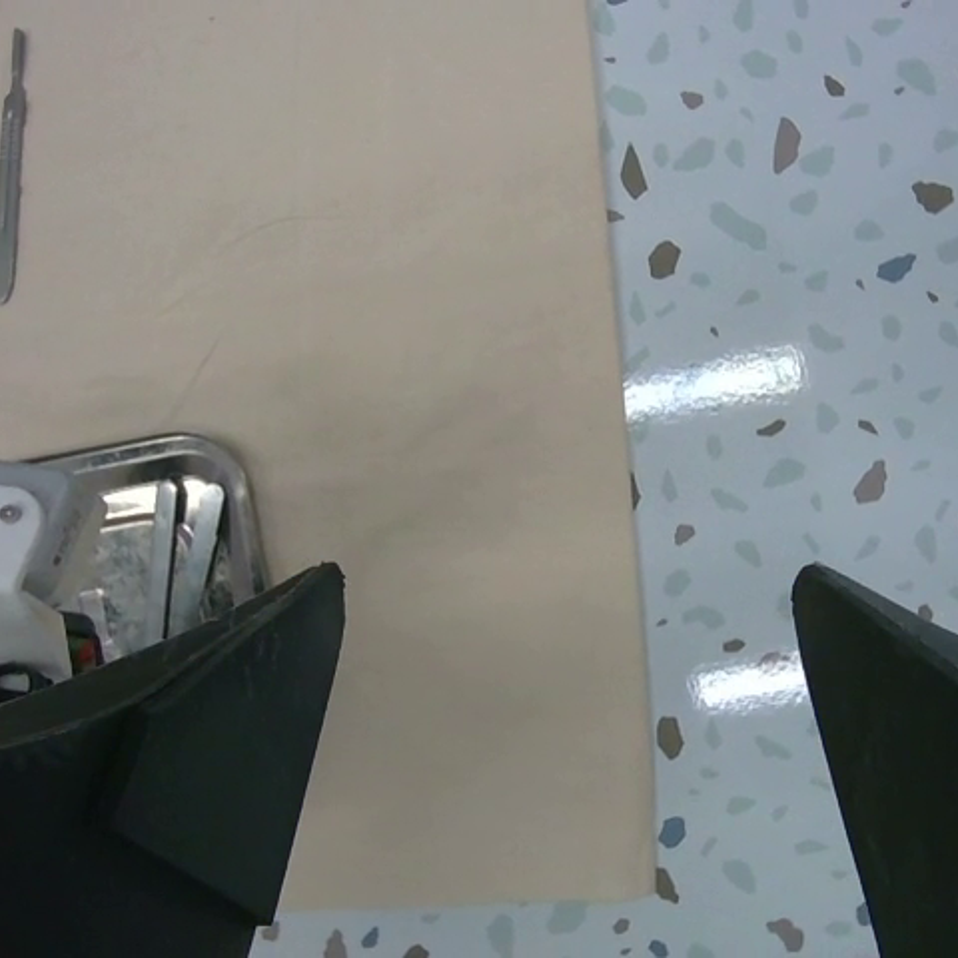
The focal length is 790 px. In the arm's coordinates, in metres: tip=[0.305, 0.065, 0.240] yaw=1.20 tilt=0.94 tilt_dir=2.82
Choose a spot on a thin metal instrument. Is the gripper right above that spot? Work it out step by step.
Thin metal instrument: at (2, 270)
Where the gripper would land: (604, 560)
Offset right in the image ≈ -0.300 m
Offset up in the image ≈ 0.145 m
Image right, in the arm's axes = (cos(yaw), sin(yaw)) = (cos(1.20), sin(1.20)) = (0.362, 0.932)
Image up, in the arm's axes = (-sin(yaw), cos(yaw)) = (-0.932, 0.362)
Move = offset right * image right + offset up * image up = -0.300 * (0.362, 0.932) + 0.145 * (-0.932, 0.362) = (-0.244, -0.227) m
Target = tip + move = (0.305, 0.065) + (-0.244, -0.227) = (0.061, -0.162) m
Length of the move = sqrt((-0.244)^2 + (-0.227)^2) = 0.333 m
Lined up (within 0.02 m)? 0.333 >= 0.02, so no
